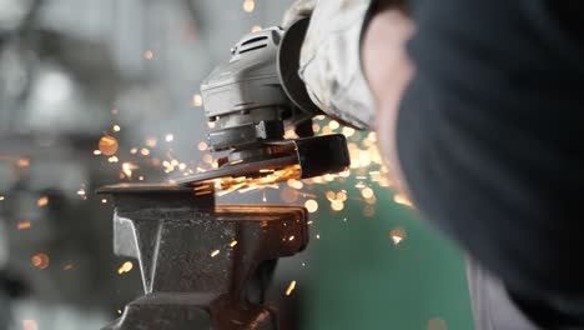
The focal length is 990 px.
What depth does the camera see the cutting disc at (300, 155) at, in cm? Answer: 71.2
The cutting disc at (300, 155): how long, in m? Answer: 0.130
